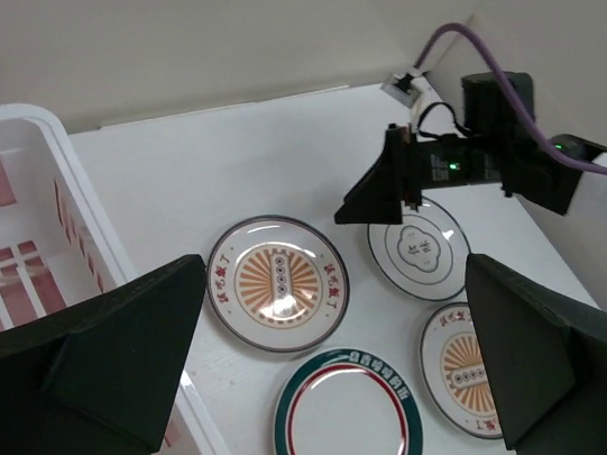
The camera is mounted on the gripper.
To bring the green-rimmed plate at (x=347, y=411) to the pink dish rack at (x=55, y=251), is the motion to the right or to the left in the image?
Answer: Left.
quick one: in the image, would the pink dish rack at (x=55, y=251) go down or up to get to the green-rimmed plate at (x=347, y=411)?
Answer: Down.
